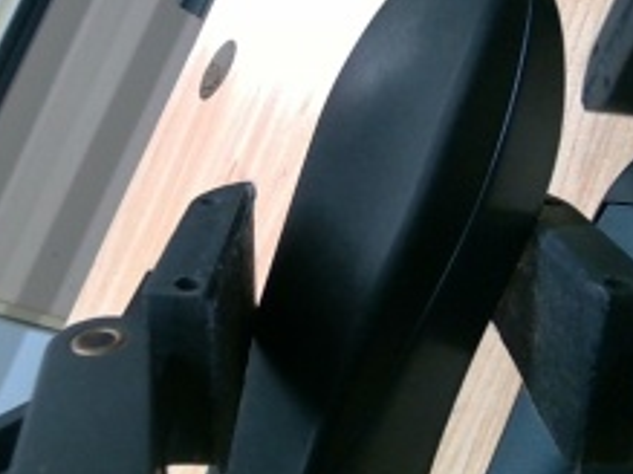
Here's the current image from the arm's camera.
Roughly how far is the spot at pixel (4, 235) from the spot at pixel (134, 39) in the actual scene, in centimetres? roughly 53.3 centimetres
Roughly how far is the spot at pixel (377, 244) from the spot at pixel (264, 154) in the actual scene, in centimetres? roughly 27.6 centimetres
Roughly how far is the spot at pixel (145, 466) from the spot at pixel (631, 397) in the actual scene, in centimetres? roughly 5.3 centimetres
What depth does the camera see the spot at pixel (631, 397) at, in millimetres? roughly 72 millimetres
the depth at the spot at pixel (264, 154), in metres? roughly 0.347 metres
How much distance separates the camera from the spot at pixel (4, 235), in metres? roughly 1.367 metres
